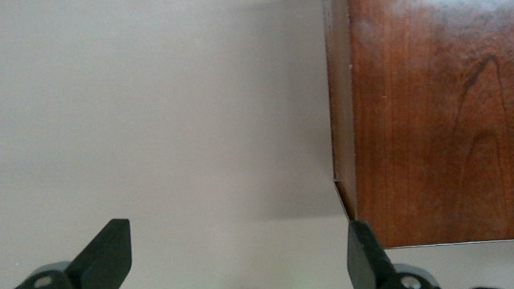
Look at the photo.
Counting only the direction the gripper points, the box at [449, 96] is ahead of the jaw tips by 26.3 cm.
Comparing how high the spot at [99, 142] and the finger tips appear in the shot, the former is higher.
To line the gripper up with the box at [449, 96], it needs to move 22.5 cm right.
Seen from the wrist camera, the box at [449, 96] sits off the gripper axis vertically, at 4.4 cm up.
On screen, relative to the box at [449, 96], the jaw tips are lower.
